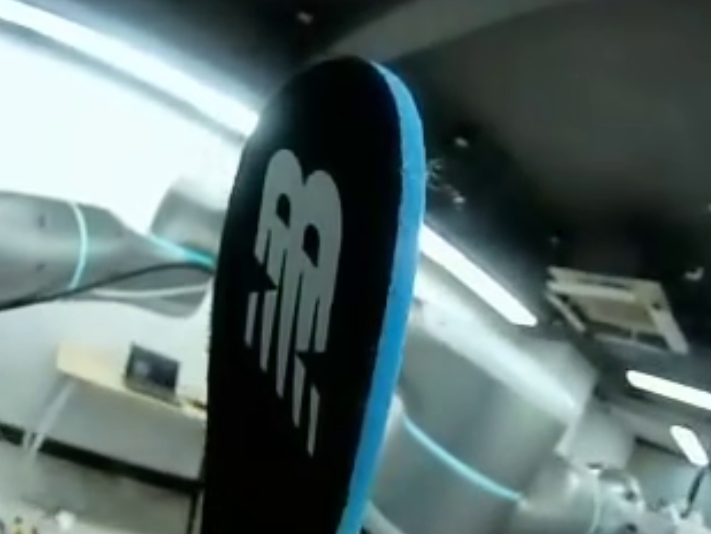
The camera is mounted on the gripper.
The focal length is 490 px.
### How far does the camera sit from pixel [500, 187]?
3.97 metres

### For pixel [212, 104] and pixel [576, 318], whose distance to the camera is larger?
Pixel [576, 318]

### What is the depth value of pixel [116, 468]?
2.77 metres

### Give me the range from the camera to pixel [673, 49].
1.94 metres

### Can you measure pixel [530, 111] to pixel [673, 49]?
1.17 metres

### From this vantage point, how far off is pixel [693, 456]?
4.93 metres

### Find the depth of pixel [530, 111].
3.01 metres

